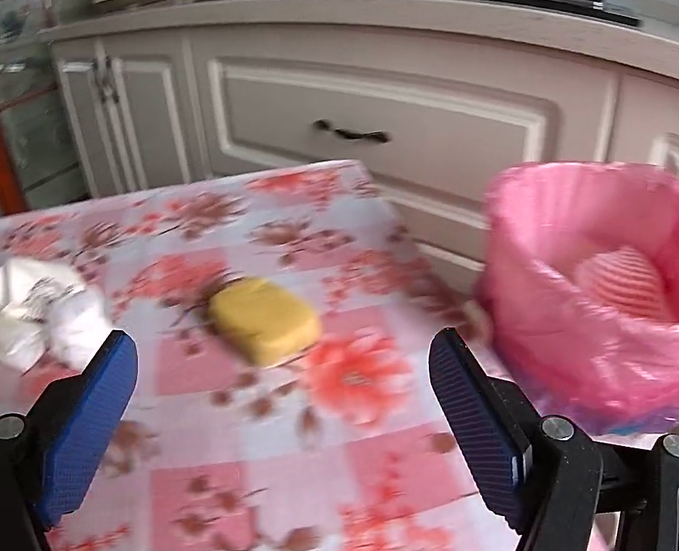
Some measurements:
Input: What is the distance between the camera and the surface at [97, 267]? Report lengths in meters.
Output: Approximately 0.384 m.
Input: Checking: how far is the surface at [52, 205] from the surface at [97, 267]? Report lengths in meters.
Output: Approximately 1.462 m.
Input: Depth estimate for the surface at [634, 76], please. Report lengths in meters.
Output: Approximately 0.385 m.
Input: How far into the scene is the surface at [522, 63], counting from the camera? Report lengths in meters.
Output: Approximately 0.456 m.
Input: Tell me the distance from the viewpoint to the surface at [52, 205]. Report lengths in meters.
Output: Approximately 1.507 m.
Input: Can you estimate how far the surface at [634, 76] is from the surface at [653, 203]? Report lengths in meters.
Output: Approximately 0.151 m.
